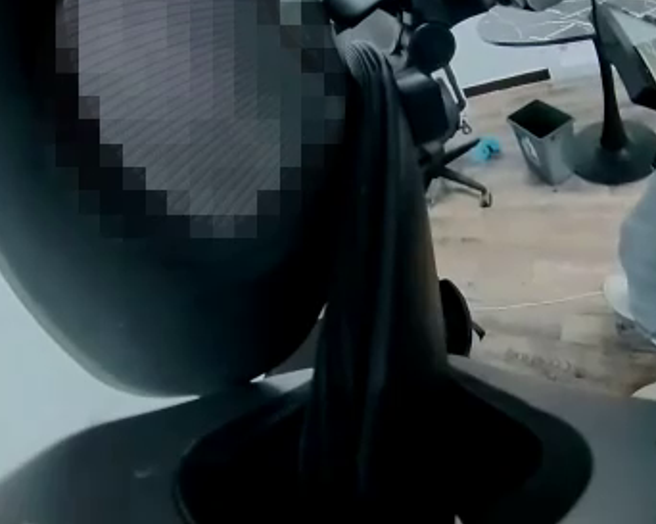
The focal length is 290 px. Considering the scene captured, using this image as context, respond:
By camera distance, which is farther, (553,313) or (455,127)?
(455,127)

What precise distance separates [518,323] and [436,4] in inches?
38.33

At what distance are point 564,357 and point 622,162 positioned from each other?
2.682ft

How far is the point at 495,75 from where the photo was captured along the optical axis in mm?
1486

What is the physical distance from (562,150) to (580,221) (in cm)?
28.9

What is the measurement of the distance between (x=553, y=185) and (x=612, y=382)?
0.805m

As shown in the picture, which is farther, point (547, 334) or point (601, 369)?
point (547, 334)

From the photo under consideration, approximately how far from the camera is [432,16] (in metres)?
0.135

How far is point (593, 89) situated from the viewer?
986 millimetres

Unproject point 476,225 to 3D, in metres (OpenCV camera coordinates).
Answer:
(0.639, -0.147, 1.134)

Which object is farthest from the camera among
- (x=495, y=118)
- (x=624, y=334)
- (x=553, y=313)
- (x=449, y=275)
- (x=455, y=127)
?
(x=495, y=118)

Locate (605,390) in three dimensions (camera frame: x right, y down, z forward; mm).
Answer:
(729, 389, 559)

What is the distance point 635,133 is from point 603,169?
0.263 metres

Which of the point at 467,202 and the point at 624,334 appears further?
the point at 467,202

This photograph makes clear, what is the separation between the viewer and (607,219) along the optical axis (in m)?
0.747

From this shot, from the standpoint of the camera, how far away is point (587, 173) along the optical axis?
33.37 inches

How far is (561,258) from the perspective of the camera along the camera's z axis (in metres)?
0.822

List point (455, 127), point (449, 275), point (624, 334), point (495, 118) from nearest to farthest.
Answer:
point (624, 334)
point (455, 127)
point (449, 275)
point (495, 118)

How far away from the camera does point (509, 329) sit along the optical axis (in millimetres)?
846

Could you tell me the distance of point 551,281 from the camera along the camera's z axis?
2.675ft

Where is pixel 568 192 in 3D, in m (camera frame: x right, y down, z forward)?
(0.960, -0.253, 0.895)

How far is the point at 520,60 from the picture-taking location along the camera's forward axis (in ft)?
4.309

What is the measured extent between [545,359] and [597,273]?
34.1 cm
